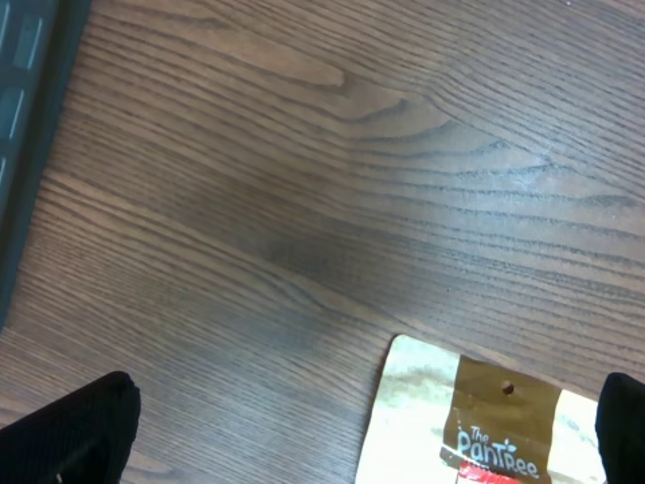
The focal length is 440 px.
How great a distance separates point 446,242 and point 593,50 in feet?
0.452

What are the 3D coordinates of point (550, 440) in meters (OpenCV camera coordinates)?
(0.147, 0.128, 0.267)

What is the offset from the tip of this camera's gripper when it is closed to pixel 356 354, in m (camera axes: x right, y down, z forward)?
(0.015, 0.038, 0.184)

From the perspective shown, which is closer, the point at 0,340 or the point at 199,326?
the point at 199,326

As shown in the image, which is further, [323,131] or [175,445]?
[175,445]

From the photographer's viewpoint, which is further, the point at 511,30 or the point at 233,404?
the point at 233,404

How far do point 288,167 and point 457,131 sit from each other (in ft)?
0.339

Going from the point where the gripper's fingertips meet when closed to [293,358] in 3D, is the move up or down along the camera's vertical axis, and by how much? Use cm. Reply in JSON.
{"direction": "down", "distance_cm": 4.1}

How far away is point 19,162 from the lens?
0.260m

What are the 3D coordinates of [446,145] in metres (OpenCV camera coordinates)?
(0.074, -0.057, 0.253)

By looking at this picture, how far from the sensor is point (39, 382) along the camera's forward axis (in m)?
0.312

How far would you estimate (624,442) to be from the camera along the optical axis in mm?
74

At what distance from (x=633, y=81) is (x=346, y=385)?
25.2cm

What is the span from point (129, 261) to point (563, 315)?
276 mm

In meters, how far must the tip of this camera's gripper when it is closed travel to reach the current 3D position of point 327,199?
0.183

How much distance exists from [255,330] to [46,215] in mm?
152

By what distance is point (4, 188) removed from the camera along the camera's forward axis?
25.1 centimetres

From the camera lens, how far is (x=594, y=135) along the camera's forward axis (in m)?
0.240

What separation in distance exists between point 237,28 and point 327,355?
0.676ft

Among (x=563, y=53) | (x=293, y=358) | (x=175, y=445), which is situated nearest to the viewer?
(x=563, y=53)

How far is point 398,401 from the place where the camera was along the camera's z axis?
279 millimetres

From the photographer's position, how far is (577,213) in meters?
0.248

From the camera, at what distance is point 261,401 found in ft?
0.959

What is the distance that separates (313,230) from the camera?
27.1 cm

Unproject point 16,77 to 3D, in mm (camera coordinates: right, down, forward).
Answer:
(-151, -82, 230)

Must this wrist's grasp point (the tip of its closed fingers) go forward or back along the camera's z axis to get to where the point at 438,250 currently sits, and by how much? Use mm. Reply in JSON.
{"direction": "forward", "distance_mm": 168}

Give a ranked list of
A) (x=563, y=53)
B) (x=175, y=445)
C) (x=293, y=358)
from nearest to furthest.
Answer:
1. (x=563, y=53)
2. (x=293, y=358)
3. (x=175, y=445)
